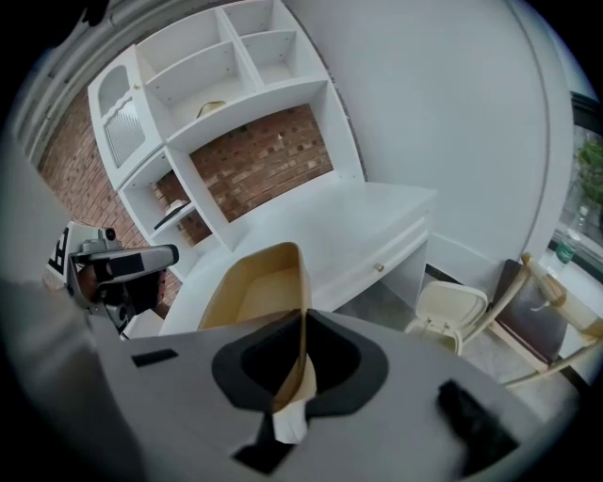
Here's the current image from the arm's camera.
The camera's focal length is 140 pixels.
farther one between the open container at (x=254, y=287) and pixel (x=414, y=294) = pixel (x=414, y=294)
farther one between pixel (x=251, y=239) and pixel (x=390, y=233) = pixel (x=251, y=239)
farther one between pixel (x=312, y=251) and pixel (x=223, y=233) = pixel (x=223, y=233)
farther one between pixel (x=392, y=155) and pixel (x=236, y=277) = pixel (x=392, y=155)
